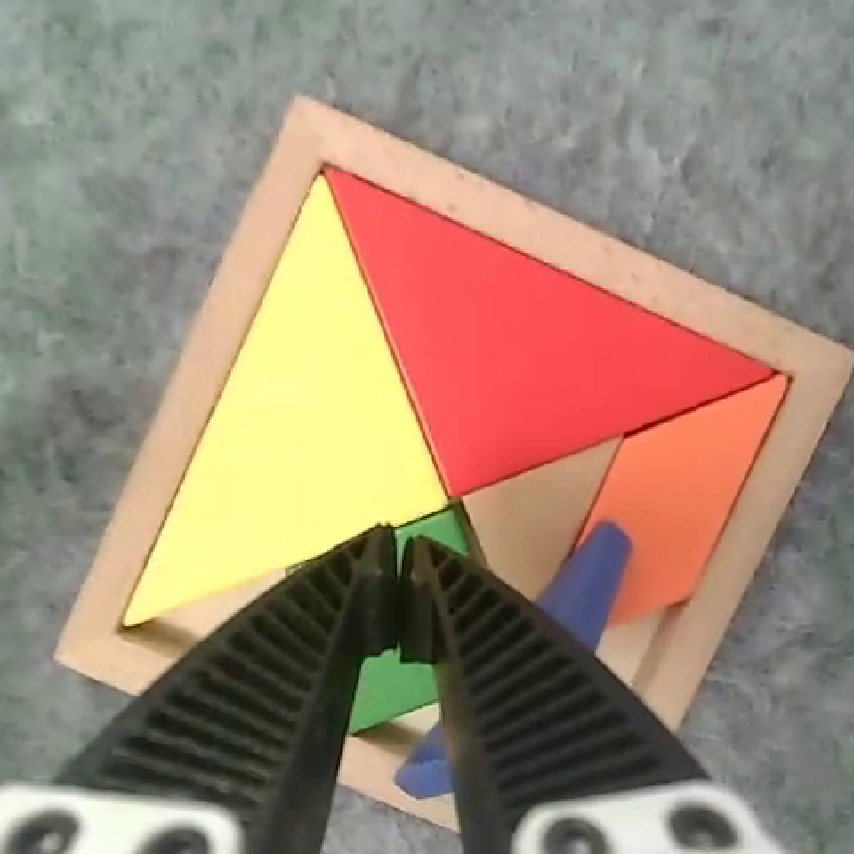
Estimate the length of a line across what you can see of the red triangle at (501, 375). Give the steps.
Actual size ≈ 4.9 cm
Opposite edges: (448, 492), (551, 267)
Size in pixels = √((551 - 448)² + (492 - 267)²) = 247 px
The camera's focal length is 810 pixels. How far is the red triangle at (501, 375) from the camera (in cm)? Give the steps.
Depth = focal length × actual size / size in pixels = 810 × 4.9 / 247 = 16.1 cm
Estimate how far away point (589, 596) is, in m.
0.15
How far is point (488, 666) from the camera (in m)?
0.10
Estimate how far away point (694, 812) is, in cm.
7.5
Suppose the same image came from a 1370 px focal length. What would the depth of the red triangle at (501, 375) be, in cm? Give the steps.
Depth = focal length × actual size / size in pixels = 1370 × 4.9 / 247 = 27.2 cm
